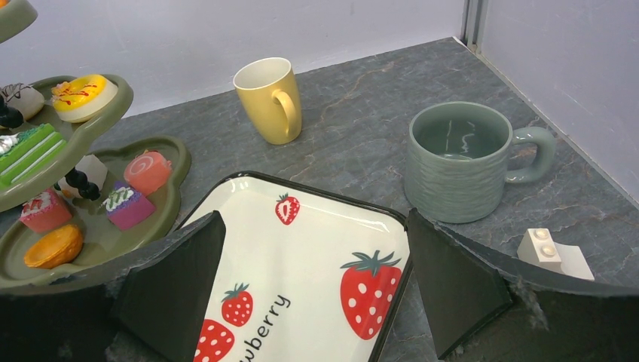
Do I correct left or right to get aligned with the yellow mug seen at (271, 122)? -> left
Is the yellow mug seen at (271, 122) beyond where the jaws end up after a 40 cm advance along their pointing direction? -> no
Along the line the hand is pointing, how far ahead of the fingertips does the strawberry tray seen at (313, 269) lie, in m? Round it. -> Approx. 0.06 m.
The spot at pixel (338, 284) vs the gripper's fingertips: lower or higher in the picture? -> Lower.
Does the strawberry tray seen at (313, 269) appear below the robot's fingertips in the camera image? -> Yes.
